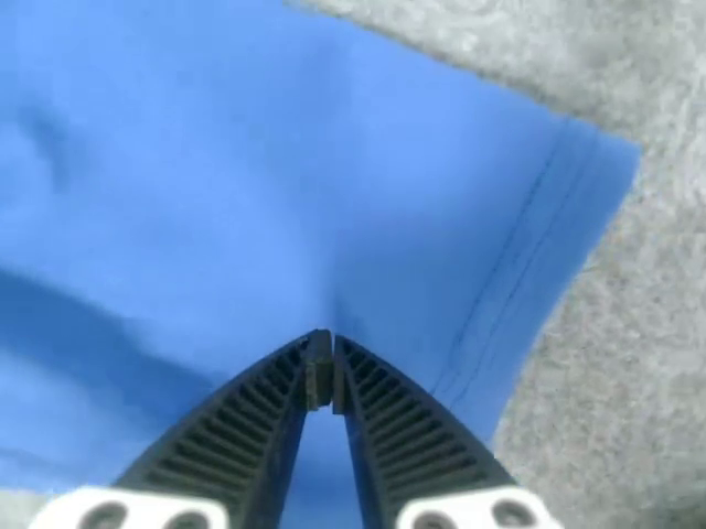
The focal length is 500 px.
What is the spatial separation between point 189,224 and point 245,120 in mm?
32

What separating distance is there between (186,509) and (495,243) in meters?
0.10

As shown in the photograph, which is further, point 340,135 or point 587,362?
point 587,362

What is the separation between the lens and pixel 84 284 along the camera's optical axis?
0.14 meters

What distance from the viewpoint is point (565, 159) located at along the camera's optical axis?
0.432 feet

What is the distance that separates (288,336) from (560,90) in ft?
0.33

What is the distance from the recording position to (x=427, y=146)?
129 millimetres

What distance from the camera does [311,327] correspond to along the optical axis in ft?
0.47

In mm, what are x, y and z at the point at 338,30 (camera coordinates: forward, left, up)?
(125, 6, 59)

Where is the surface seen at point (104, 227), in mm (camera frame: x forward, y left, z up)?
(133, 69, 10)

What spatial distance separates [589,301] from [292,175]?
0.302 ft

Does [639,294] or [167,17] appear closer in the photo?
[167,17]

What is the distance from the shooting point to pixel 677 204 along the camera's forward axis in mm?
142

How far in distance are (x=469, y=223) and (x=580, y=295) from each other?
41 mm

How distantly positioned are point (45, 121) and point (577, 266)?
0.15m

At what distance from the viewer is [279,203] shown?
133mm

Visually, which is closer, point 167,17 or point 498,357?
point 167,17

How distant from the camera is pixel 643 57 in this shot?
0.13 m

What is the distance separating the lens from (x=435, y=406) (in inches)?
3.94

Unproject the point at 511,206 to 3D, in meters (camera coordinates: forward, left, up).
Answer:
(0.133, -0.039, 0.016)

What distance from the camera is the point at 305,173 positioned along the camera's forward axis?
0.13m
